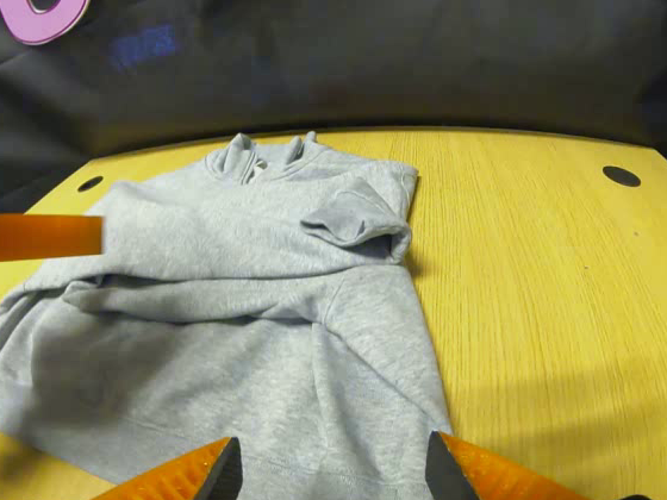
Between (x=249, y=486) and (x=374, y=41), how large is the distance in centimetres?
60.3

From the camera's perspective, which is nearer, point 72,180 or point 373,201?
point 373,201

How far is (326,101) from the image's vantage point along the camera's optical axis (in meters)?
0.56

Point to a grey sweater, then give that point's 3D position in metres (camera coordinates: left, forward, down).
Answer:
[244,323], at (0.065, 0.270, 0.060)

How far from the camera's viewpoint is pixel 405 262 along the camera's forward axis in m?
0.29

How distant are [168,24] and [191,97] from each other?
0.16m

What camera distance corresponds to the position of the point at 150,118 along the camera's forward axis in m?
0.60

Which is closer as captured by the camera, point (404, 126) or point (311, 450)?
point (311, 450)

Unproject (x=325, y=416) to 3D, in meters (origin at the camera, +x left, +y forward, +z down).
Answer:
(0.004, 0.200, 0.107)

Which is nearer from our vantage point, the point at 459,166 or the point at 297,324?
the point at 297,324

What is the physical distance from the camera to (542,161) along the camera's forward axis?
45.1 cm

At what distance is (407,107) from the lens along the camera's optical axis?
0.55m

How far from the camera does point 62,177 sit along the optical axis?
664 millimetres

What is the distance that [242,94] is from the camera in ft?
1.86

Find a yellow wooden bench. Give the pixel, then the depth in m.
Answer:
(613, 323), 0.232 m

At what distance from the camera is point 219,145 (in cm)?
60.1

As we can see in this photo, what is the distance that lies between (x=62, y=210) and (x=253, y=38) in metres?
0.44

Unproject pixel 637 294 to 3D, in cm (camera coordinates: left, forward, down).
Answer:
(-26.1, 25.0, 3.5)

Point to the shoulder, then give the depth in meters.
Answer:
(394, 177), 0.384 meters

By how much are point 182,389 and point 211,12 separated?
58.4 cm
